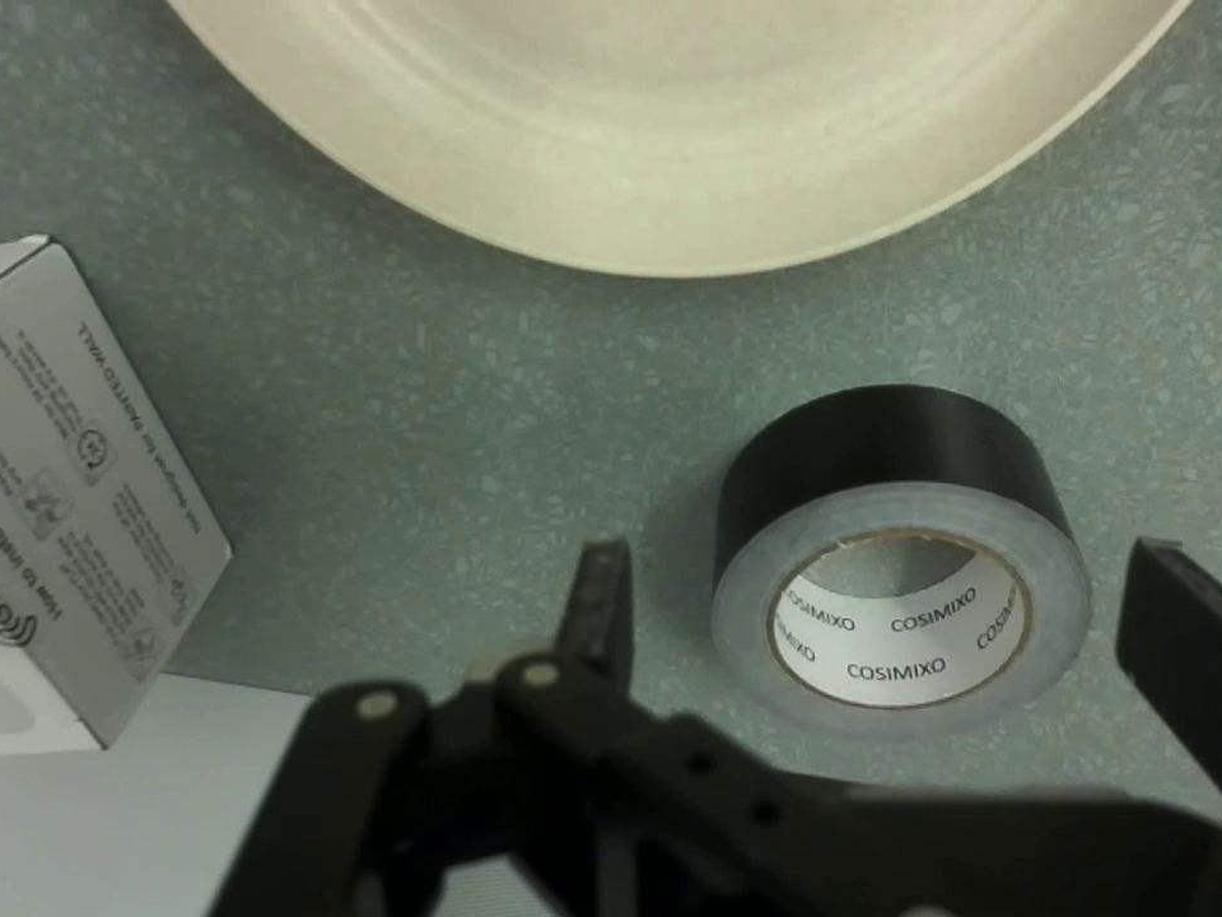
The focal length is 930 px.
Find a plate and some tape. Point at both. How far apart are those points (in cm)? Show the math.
Plate: pixel (663, 138), depth: about 24.2 cm
Tape: pixel (900, 606), depth: about 35.0 cm
Difference in the image plane: about 16.2 cm
Depth difference = 35.0 - 24.2 = 10.8 cm
Total distance = sqrt(difference in the image plane^2 + depth difference^2) = sqrt(16.2^2 + 10.8^2) = 19.5 cm
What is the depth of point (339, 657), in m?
0.39
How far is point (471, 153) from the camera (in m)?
0.23
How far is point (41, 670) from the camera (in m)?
0.26
